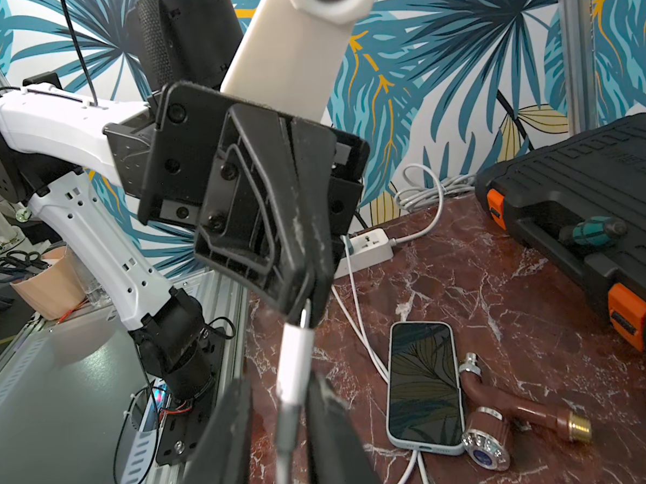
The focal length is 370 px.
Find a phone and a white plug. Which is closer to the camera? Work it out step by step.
Phone: pixel (424, 395), depth ≈ 39.5 cm
White plug: pixel (370, 250), depth ≈ 62.3 cm
Comparison: 39.5 < 62.3
Closer to the camera: phone
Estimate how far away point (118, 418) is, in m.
0.545
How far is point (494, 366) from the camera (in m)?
0.407
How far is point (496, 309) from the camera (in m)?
0.466
